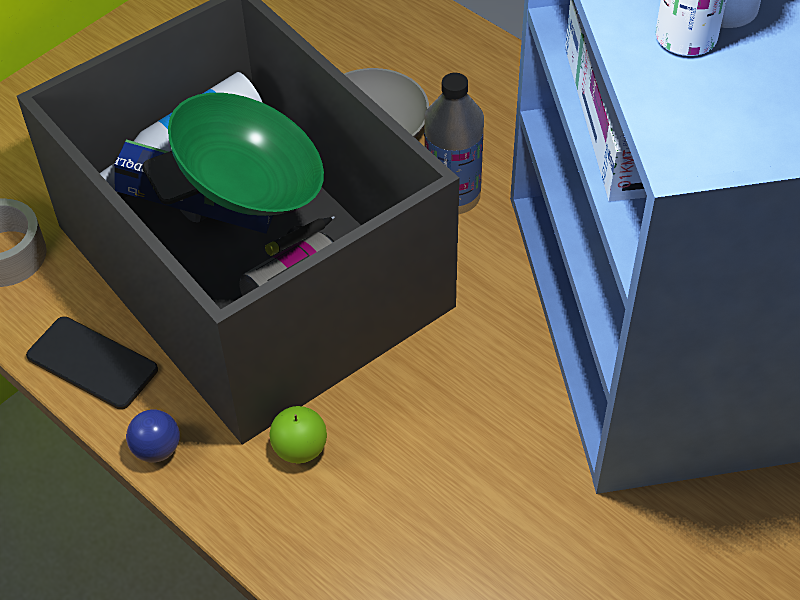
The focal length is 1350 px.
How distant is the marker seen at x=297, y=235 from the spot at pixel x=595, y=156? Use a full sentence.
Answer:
The estimated distance from the marker seen at x=297, y=235 to the spot at pixel x=595, y=156 is 39 cm.
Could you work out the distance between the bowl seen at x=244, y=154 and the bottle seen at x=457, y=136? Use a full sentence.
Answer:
Going straight from the bowl seen at x=244, y=154 to the bottle seen at x=457, y=136 covers 25 cm.
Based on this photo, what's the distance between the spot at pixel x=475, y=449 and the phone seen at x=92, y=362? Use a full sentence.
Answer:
The direct distance between the spot at pixel x=475, y=449 and the phone seen at x=92, y=362 works out to 44 cm.
